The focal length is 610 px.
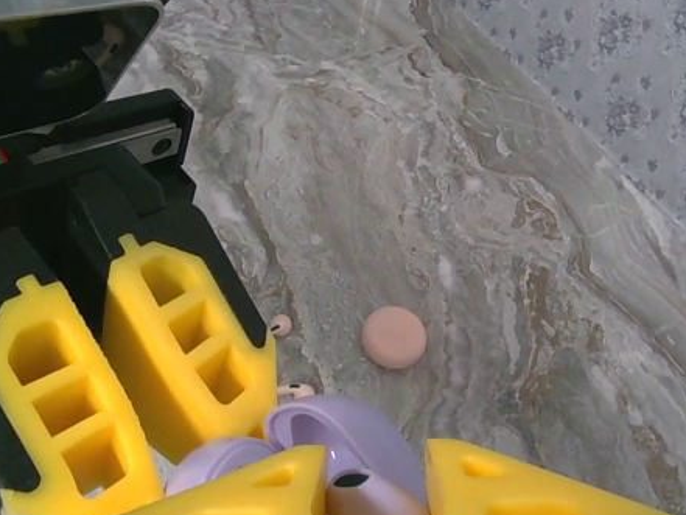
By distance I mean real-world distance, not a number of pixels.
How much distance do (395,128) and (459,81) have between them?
0.12 meters

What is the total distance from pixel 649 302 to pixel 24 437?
542 mm

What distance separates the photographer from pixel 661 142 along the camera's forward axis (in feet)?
1.97

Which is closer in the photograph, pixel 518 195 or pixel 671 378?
pixel 671 378

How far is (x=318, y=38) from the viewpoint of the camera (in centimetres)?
67.5

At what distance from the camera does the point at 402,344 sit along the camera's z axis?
0.46 meters

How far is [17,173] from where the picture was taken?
0.13m

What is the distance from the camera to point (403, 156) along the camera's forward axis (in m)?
0.59

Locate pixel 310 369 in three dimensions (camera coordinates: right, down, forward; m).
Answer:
(-0.024, 0.083, 0.453)

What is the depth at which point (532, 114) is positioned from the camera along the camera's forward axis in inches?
25.98

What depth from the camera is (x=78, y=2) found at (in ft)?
0.27

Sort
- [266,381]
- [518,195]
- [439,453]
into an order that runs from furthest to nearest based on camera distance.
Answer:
1. [518,195]
2. [266,381]
3. [439,453]

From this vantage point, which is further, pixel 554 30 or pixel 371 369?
pixel 554 30

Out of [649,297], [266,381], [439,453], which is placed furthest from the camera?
[649,297]

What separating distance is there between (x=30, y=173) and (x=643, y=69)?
612 millimetres

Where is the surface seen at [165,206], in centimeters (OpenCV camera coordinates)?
(-4.1, -1.2, 14.3)

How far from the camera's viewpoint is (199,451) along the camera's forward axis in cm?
12.0

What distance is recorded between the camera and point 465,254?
0.54 m

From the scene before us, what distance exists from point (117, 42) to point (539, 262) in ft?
1.63

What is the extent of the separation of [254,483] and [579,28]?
2.221 ft

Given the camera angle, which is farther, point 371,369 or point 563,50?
point 563,50

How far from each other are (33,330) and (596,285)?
50.9cm

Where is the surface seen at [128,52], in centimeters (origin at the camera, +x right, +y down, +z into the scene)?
(-3.6, -3.4, 10.2)
